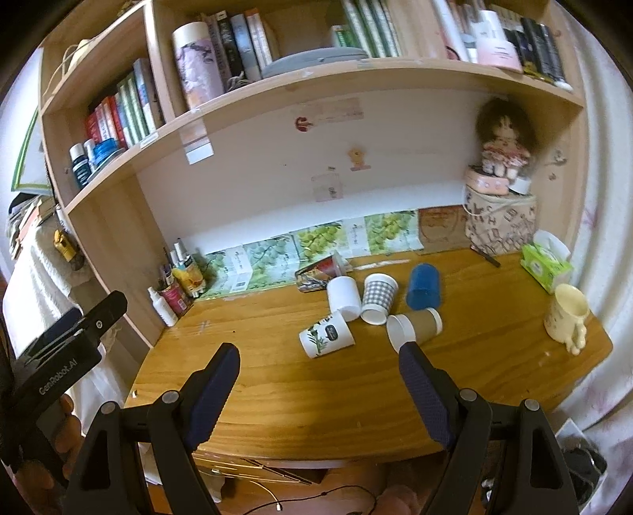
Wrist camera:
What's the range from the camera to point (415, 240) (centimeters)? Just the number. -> 68.4
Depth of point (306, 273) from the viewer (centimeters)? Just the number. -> 58.0
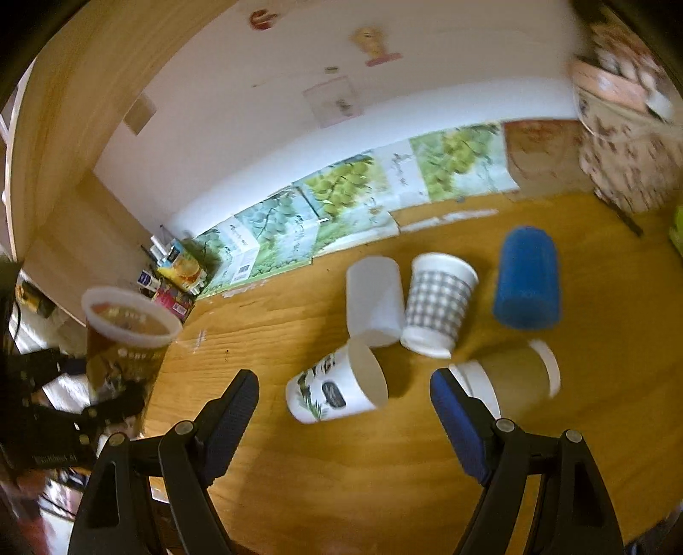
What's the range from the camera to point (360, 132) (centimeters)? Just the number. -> 34.5
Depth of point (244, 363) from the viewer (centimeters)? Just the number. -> 38.1
